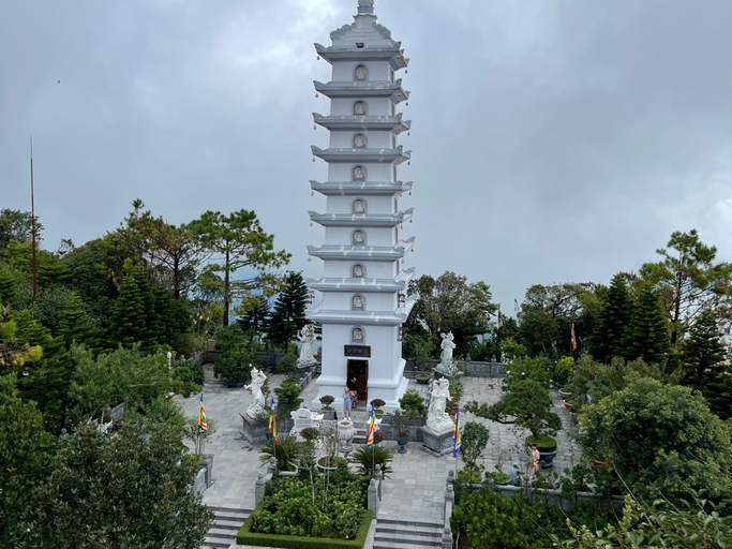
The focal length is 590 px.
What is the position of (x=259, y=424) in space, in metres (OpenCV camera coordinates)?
(-3.35, 4.72, 18.72)

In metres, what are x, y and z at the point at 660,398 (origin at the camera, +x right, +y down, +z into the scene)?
(6.07, 2.55, 12.06)

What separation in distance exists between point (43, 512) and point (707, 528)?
9233 millimetres

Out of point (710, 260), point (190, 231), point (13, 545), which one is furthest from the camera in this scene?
point (190, 231)

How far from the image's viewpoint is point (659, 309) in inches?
828

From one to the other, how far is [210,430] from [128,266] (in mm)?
12161

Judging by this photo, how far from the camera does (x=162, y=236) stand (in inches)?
1117

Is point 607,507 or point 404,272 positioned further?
point 404,272

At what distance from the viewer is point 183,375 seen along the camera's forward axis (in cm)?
2279

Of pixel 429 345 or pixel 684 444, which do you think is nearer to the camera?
pixel 684 444

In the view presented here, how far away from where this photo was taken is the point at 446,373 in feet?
82.9

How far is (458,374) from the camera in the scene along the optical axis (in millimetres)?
26410

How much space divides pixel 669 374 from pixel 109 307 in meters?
21.6

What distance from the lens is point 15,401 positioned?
34.4 ft

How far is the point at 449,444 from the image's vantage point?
709 inches

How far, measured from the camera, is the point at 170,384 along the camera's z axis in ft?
62.3

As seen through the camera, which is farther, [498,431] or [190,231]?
[190,231]

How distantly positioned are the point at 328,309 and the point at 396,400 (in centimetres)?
402

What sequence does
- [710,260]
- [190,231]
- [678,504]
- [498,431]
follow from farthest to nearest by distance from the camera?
[190,231], [710,260], [498,431], [678,504]

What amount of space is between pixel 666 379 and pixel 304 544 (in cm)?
1154

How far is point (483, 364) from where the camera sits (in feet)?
88.8

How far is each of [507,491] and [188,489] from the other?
7.63 meters

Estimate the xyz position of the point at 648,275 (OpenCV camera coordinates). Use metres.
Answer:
(11.95, 0.02, 24.73)
